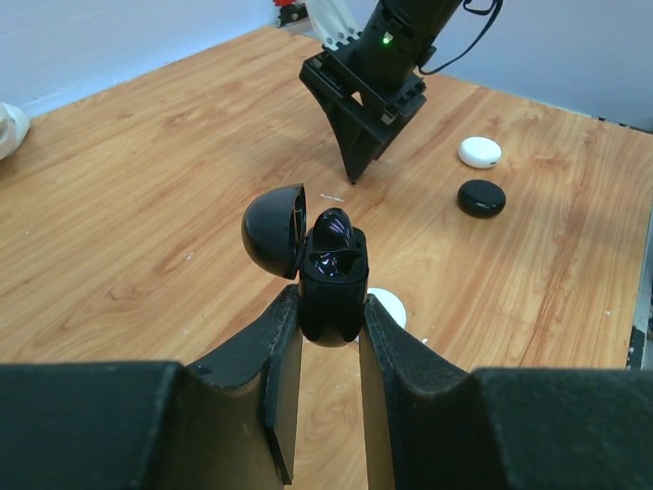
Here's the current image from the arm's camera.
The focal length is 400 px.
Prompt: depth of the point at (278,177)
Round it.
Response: about 0.45 m

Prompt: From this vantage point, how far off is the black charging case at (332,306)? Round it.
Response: about 0.11 m

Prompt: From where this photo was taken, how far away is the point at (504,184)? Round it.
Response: about 0.45 m

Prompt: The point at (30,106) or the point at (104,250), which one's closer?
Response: the point at (104,250)

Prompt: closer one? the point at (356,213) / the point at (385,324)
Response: the point at (385,324)

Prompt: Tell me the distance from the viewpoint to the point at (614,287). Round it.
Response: about 0.35 m

